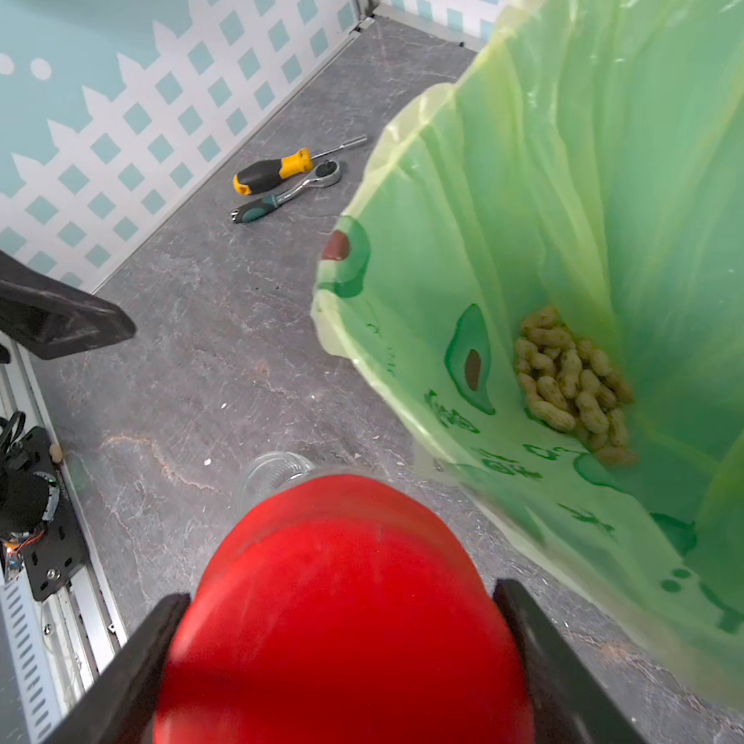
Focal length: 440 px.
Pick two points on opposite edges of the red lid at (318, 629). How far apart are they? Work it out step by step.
Actual size ≈ 5.7 cm
Edges: (178, 629), (507, 629)
Apparent size = 507 - 178 = 329 px
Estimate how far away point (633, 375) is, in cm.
29.1
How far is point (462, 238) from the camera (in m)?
0.211
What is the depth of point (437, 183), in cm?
19.3
